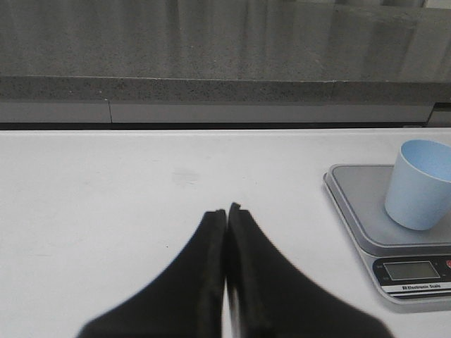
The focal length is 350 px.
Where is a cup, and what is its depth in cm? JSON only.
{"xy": [418, 193], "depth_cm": 36.0}
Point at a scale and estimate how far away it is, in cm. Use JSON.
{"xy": [406, 260], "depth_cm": 37.9}
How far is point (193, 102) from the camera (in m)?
0.558
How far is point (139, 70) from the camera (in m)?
0.537
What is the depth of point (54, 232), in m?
0.389
